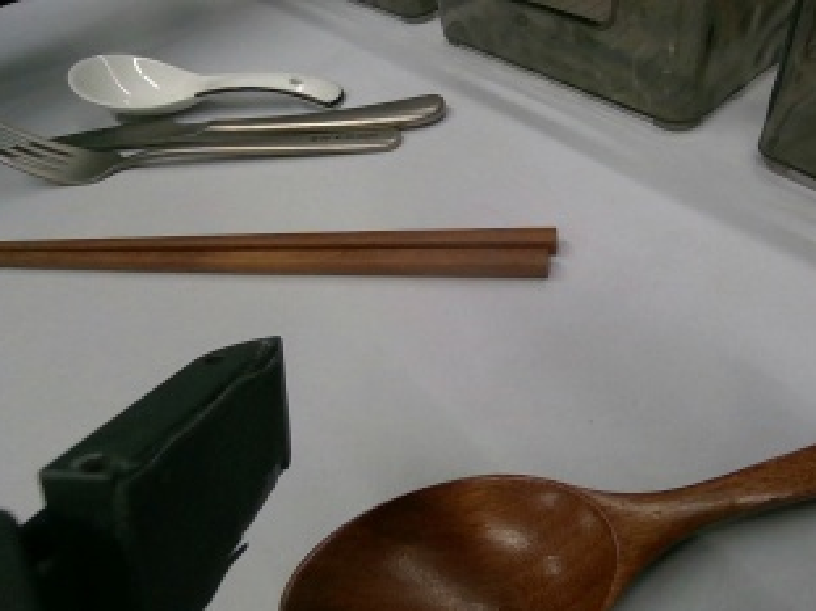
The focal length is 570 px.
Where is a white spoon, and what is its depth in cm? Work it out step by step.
Pixel: (129, 85)
Opposite edges: (72, 85), (337, 85)
Size in pixels = 337 - 72 = 265 px
True size ~ 12.7 cm
Distance from the camera = focal length * true size / size in pixels = 570 * 12.7 / 265 = 27.3 cm
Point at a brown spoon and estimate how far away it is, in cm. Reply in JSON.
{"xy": [491, 551], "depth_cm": 11.5}
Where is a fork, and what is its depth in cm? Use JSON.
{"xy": [66, 163], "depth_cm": 25.4}
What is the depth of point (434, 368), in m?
0.16
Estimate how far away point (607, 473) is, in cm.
13.1
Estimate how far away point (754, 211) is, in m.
0.18
